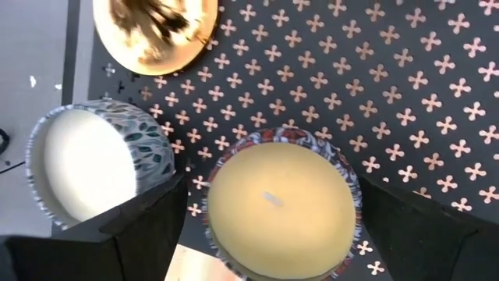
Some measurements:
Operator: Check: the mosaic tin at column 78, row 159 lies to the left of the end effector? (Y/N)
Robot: Y
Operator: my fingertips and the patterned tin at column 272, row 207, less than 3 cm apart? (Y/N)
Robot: Y
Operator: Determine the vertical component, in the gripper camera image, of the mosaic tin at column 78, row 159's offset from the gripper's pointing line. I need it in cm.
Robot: 1.0 cm up
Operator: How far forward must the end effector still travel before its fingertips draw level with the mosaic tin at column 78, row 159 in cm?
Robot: 0.6 cm
